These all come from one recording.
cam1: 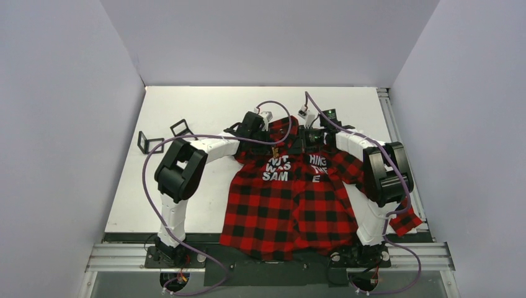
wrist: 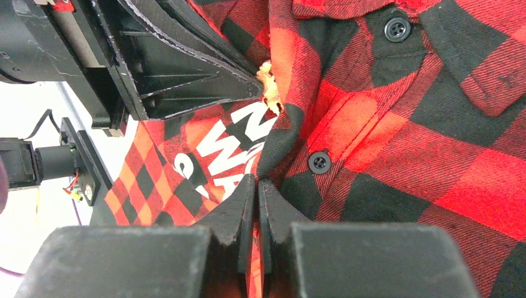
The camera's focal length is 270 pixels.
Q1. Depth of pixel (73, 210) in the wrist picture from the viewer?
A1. roughly 605 millimetres

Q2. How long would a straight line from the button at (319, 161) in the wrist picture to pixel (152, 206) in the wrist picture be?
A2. roughly 285 millimetres

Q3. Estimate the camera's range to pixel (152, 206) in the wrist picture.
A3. roughly 366 millimetres

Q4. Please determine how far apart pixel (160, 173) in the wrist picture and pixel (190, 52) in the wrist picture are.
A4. roughly 228 millimetres

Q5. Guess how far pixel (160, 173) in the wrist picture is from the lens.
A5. roughly 339 millimetres

